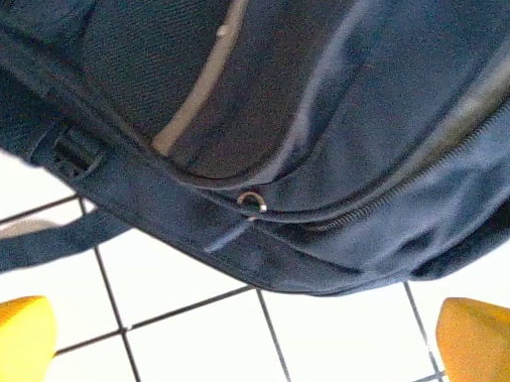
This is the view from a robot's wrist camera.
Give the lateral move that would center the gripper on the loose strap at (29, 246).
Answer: Left 14.9 centimetres.
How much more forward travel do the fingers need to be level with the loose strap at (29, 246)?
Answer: Roughly 15.7 centimetres.
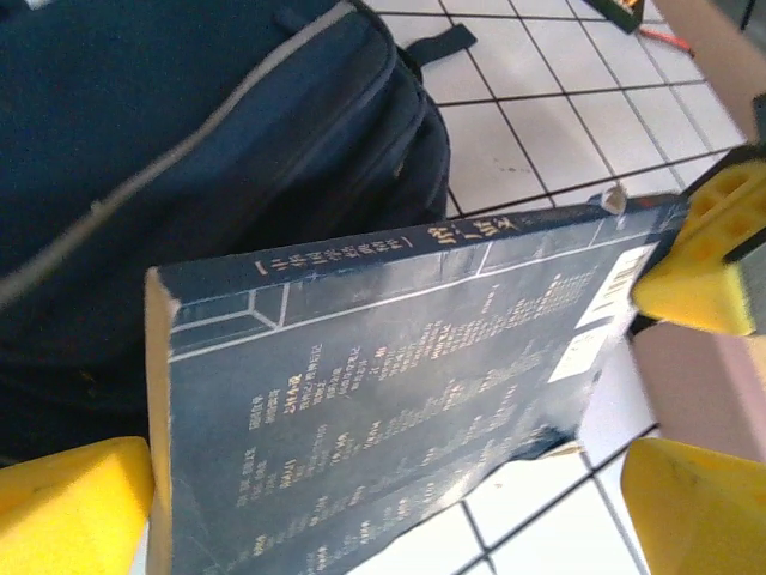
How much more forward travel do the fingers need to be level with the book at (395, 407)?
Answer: Roughly 3.4 centimetres.
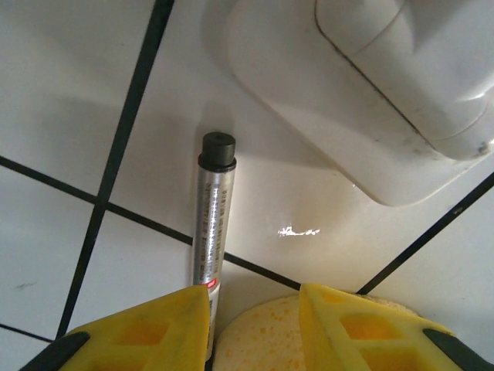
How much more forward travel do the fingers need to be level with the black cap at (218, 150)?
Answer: Roughly 0.8 centimetres.
